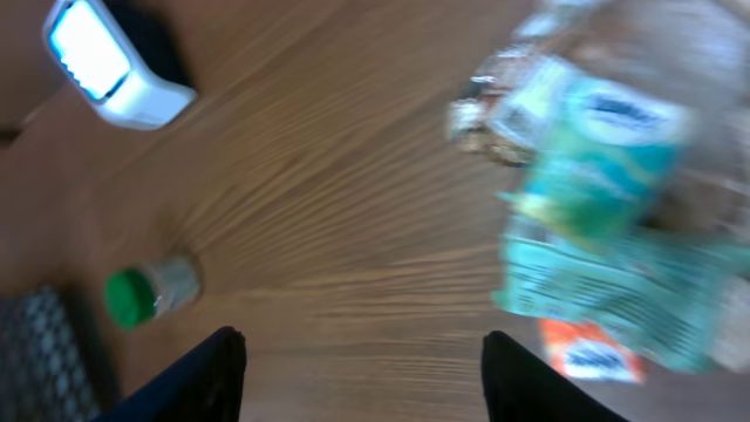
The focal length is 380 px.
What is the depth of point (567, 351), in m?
0.245
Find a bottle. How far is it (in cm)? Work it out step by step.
Pixel: (149, 288)
Edge pixels: (140, 265), (162, 315)
Apparent span = √((162 - 140)² + (315 - 265)²) = 55 px
Actual span ≈ 6.3 cm
Depth = focal length · actual span / apparent span = 380 · 6.3 / 55 = 43.5 cm
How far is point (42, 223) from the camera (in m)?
0.730
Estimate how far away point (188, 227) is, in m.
0.479
